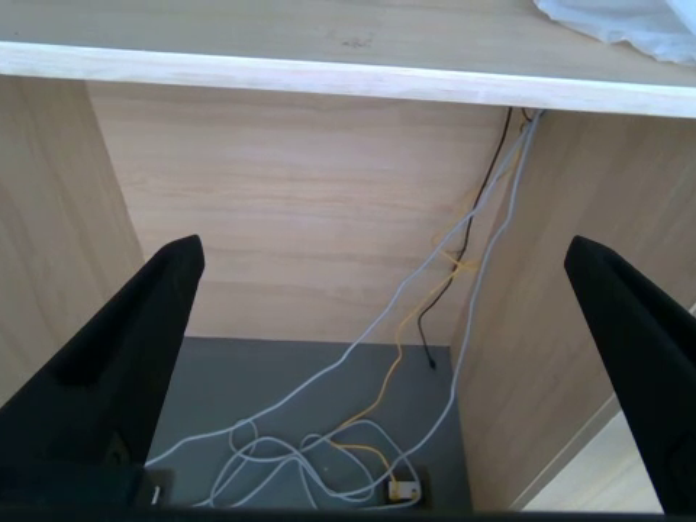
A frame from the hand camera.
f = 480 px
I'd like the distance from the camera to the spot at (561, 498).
726 millimeters
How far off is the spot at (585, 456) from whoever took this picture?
616 millimeters
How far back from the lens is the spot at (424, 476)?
1019 millimeters
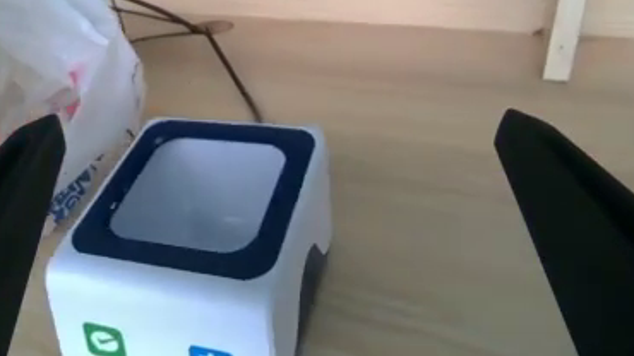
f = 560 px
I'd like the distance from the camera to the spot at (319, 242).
279 millimeters
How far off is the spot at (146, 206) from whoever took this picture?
245 millimeters
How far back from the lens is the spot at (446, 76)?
480 millimeters
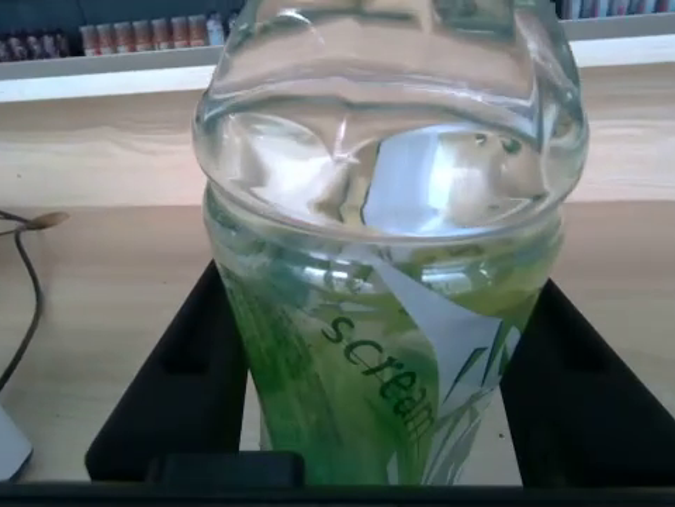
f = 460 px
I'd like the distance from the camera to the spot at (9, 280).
455 millimeters
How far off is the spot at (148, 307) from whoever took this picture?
398 millimeters
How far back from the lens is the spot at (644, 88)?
402 millimeters
